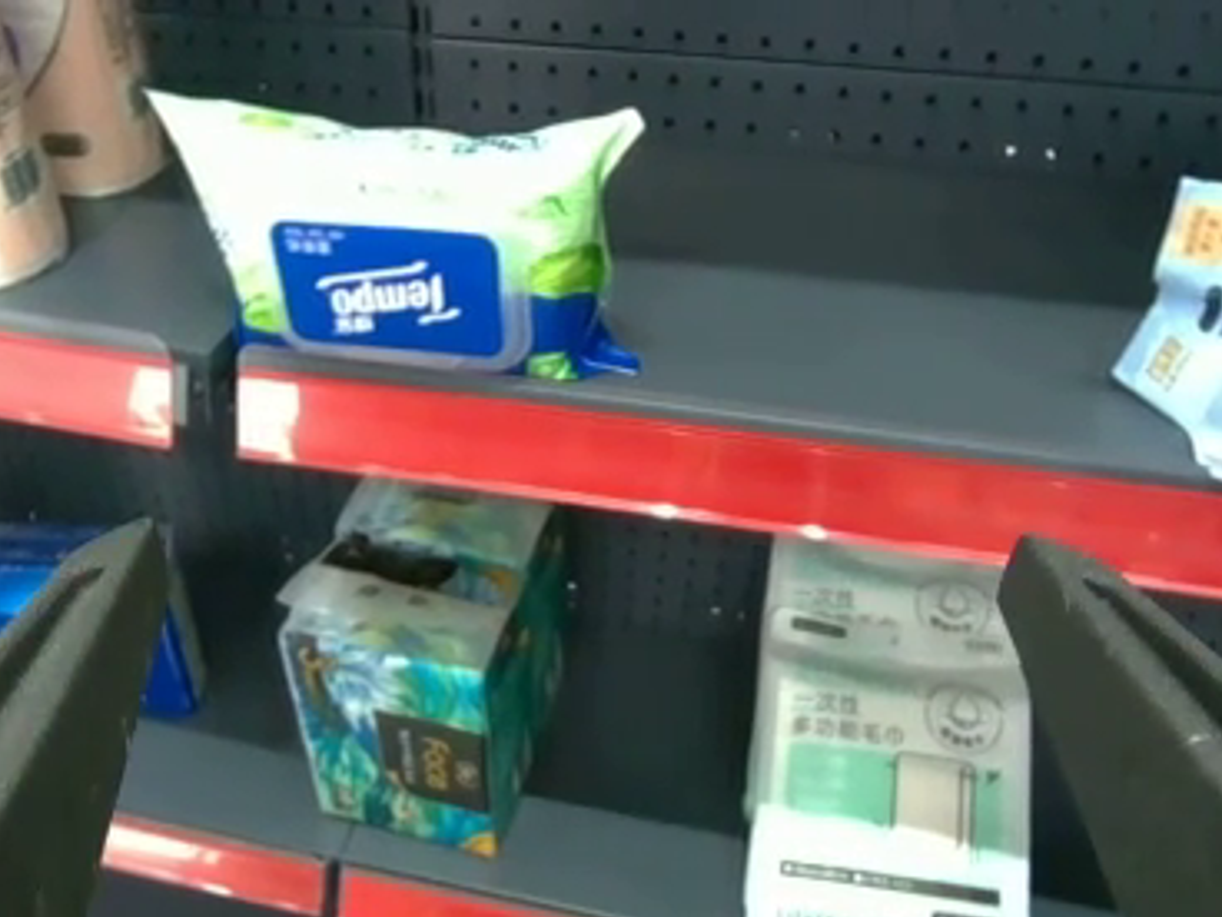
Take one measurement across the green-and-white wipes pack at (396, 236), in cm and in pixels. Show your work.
Real size ≈ 16.0 cm
Endpoints: (212, 230), (604, 244)
Size in pixels = √((604 - 212)² + (244 - 230)²) = 392 px
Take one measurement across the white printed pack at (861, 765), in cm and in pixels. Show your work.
Real size ≈ 17.1 cm
Endpoints: (752, 762), (1028, 771)
Size in pixels = √((1028 - 752)² + (771 - 762)²) = 276 px
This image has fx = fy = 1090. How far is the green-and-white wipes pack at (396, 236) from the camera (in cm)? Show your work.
Depth = focal length · real size / size in pixels = 1090 · 16.0 / 392 = 44.5 cm
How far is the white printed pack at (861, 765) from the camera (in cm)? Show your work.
Depth = focal length · real size / size in pixels = 1090 · 17.1 / 276 = 67.5 cm
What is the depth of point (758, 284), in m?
0.527
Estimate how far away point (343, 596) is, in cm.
64.5
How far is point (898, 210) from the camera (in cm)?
58.7
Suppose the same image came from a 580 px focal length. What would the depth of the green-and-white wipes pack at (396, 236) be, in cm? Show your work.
Depth = focal length · real size / size in pixels = 580 · 16.0 / 392 = 23.7 cm
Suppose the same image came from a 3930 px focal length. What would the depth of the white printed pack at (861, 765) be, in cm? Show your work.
Depth = focal length · real size / size in pixels = 3930 · 17.1 / 276 = 243.5 cm
